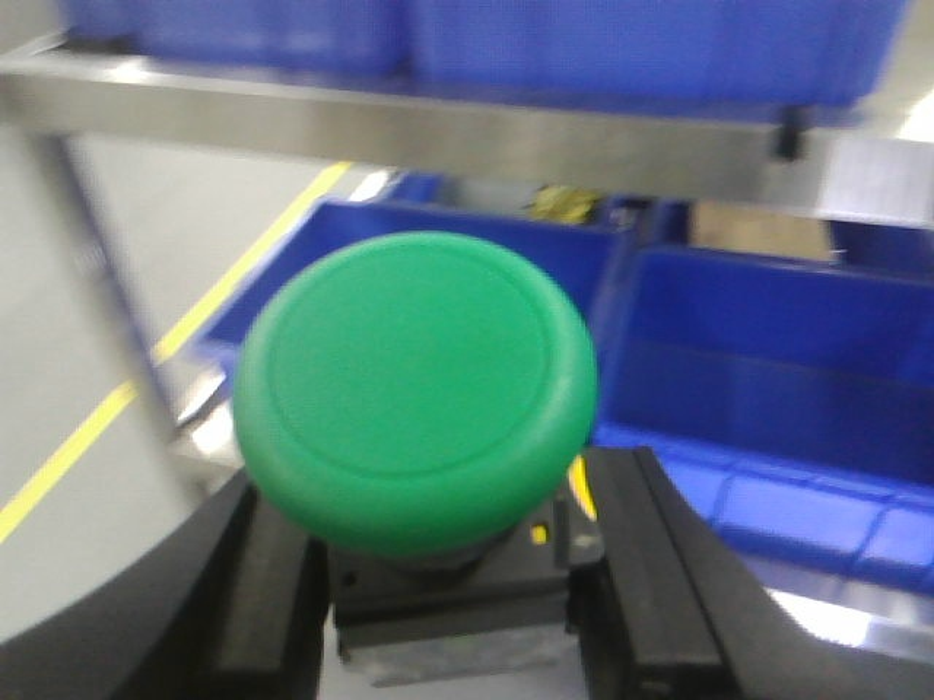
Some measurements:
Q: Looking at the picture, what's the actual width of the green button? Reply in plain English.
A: It's about 4.1 cm across.
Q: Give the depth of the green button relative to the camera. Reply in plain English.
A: 8.0 cm or so.
